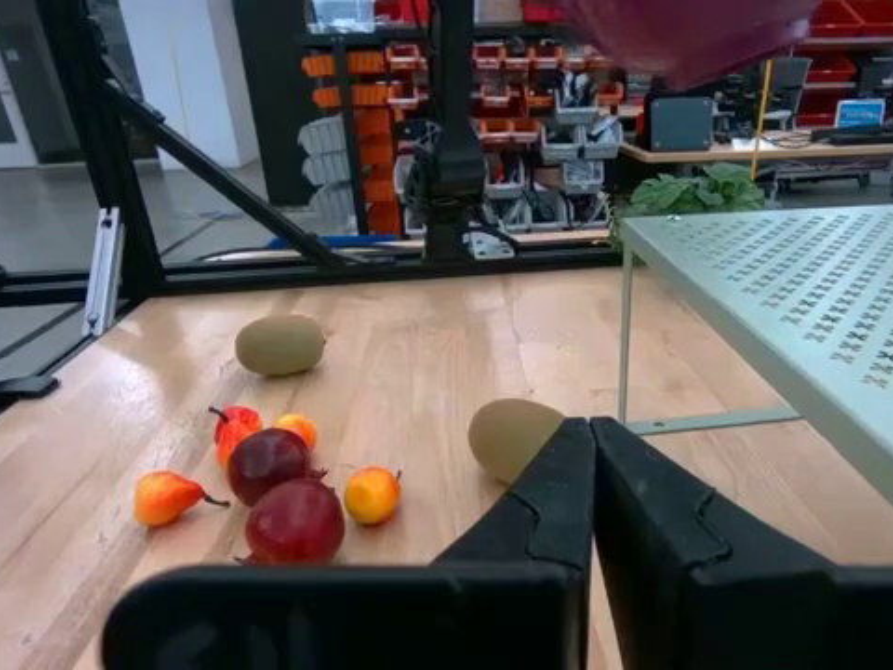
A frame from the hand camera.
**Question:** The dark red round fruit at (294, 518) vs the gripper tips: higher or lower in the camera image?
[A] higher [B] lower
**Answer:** [B]

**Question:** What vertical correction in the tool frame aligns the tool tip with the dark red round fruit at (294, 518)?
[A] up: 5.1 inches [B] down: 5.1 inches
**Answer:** [B]

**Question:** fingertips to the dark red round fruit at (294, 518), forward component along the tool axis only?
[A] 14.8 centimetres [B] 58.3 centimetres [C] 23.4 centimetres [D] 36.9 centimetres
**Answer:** [A]

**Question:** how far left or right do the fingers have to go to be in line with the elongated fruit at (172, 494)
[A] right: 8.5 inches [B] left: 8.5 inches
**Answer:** [B]

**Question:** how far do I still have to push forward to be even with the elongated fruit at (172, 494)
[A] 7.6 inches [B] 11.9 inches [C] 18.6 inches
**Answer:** [A]

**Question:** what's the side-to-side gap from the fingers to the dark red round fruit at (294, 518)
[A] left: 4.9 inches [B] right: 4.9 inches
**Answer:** [A]

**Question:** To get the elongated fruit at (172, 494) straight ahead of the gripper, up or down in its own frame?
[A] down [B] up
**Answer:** [A]

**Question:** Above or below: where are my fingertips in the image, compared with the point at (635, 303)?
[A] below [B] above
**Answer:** [A]

